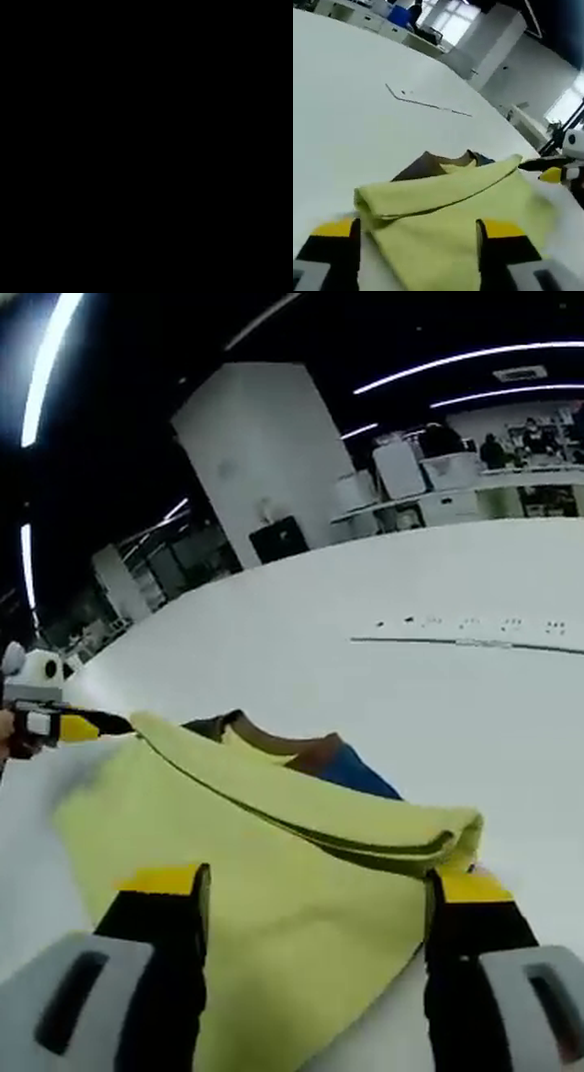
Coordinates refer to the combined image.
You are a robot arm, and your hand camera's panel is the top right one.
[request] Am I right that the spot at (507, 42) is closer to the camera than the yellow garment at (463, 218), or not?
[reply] no
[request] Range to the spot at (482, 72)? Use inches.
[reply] That's 168.9 in.
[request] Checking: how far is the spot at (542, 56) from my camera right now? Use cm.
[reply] Maybe 424.4 cm.
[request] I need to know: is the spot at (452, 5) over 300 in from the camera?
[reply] no
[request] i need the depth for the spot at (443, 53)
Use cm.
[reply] The spot at (443, 53) sits about 282.8 cm away.
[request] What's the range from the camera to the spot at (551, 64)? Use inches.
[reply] Estimated at 162.5 in.
